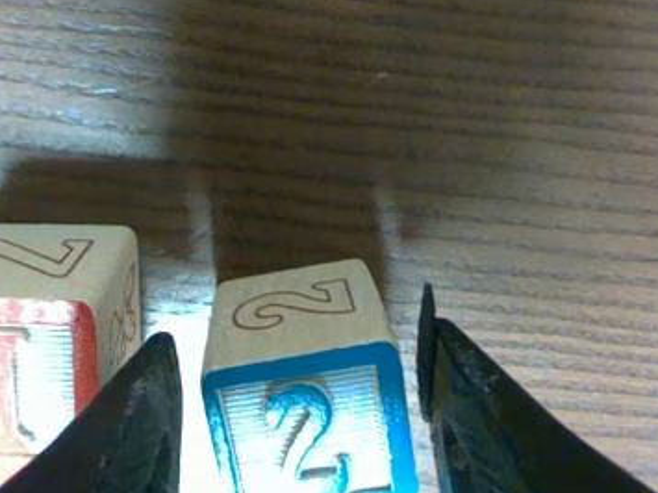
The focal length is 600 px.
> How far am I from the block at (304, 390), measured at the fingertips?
Measured at the fingertips, my distance to the block at (304, 390) is 8 millimetres.
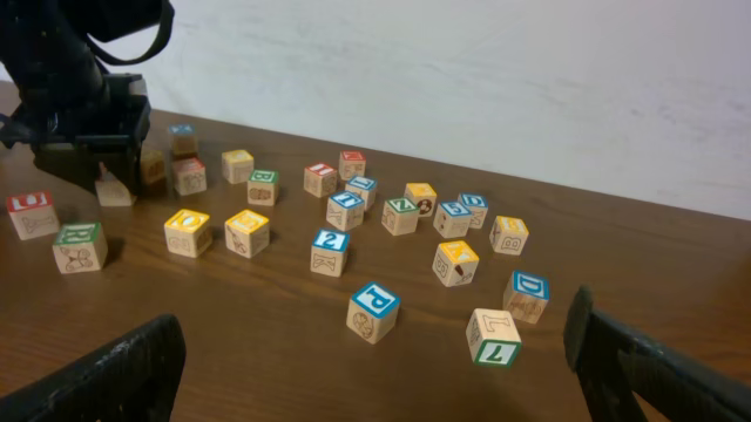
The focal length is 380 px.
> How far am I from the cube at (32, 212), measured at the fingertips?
Measured at the fingertips, my distance to the cube at (32, 212) is 384 millimetres.
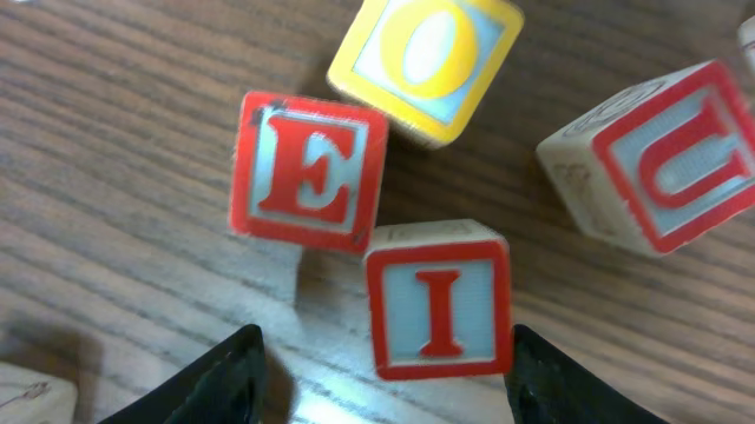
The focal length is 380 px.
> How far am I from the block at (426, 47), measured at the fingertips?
Measured at the fingertips, my distance to the block at (426, 47) is 70 millimetres.
